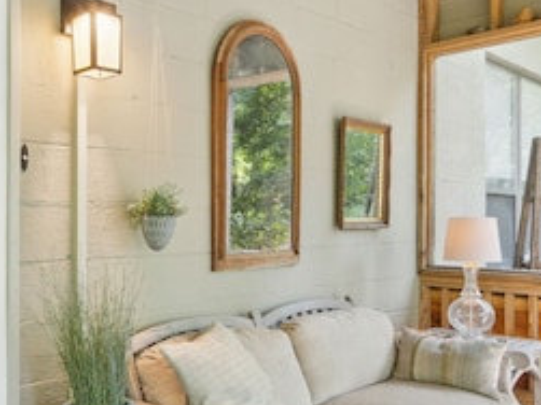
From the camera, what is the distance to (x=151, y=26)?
10.0 ft

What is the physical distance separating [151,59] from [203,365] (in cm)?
143

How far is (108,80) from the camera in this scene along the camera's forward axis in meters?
2.86

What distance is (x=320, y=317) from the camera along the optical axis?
11.3 ft

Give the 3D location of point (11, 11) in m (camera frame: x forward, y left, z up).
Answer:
(2.43, 0.97, 0.71)

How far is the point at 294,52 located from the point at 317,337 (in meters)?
1.63

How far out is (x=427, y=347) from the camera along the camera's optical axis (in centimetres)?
357

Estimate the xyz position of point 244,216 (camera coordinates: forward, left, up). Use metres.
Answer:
(3.50, 0.15, -0.08)

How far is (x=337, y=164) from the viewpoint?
4.21 m

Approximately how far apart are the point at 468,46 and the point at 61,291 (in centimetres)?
349

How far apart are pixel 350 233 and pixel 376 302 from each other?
0.56m

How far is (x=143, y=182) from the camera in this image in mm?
2997

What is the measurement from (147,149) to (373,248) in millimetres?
2038

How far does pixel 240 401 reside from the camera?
243cm

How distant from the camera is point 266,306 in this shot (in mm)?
3641

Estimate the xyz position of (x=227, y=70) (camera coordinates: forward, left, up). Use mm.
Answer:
(3405, 234, 663)

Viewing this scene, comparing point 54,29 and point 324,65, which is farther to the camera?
point 324,65

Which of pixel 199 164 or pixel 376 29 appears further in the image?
pixel 376 29

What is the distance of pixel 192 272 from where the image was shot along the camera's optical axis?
322cm

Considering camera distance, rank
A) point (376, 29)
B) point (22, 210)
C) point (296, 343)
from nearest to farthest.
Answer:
point (22, 210), point (296, 343), point (376, 29)

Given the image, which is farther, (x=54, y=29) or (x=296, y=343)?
(x=296, y=343)

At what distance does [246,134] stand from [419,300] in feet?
7.14

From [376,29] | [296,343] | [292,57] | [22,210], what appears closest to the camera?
[22,210]
